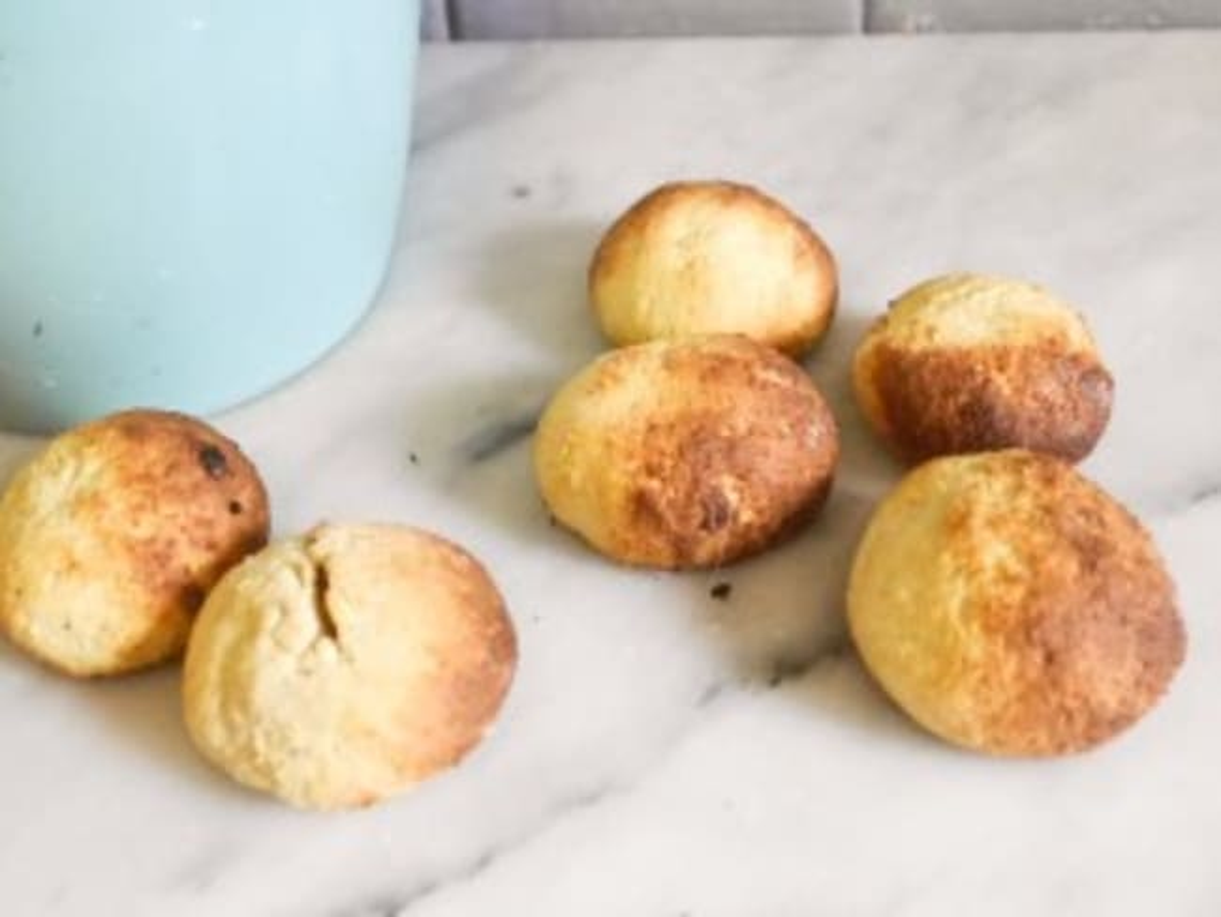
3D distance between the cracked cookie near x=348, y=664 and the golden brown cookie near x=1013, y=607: 9.1 centimetres
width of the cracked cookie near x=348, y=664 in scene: 4.6 centimetres
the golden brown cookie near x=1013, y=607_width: 4.6 centimetres
